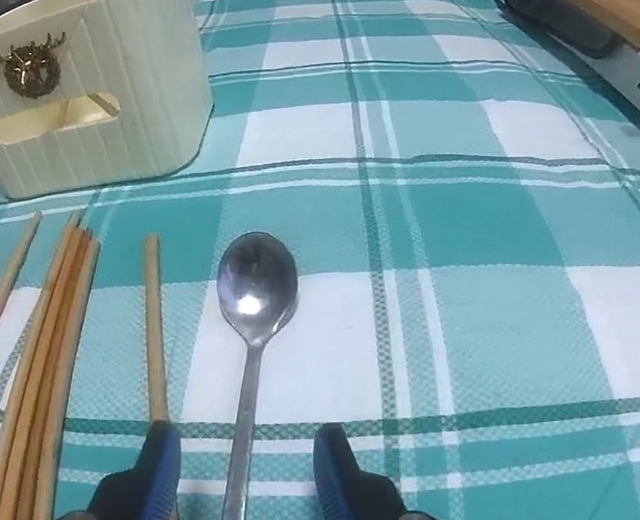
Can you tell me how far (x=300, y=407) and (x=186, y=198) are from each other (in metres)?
0.152

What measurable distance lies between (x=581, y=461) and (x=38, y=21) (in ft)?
1.084

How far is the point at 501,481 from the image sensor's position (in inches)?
5.64

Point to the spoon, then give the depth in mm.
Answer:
(244, 431), 161 mm

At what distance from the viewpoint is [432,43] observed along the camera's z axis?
44.5cm

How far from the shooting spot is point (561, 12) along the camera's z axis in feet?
1.329

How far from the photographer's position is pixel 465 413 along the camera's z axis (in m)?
0.163

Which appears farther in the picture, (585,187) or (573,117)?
(573,117)

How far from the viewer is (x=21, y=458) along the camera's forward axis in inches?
5.82

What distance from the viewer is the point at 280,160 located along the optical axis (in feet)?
0.955

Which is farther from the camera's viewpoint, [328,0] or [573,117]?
[328,0]

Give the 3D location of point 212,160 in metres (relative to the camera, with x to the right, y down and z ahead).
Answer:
(-0.068, -0.066, 0.298)

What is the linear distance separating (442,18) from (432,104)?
0.263 metres

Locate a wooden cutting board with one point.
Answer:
[637, 15]

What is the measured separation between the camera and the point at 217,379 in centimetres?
17.9

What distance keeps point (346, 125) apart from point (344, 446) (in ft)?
0.828

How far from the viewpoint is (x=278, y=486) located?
14.7cm

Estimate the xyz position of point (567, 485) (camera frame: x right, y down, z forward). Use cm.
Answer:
(9.2, 7.6, 13.9)

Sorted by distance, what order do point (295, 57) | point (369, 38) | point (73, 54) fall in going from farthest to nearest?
point (369, 38) > point (295, 57) > point (73, 54)
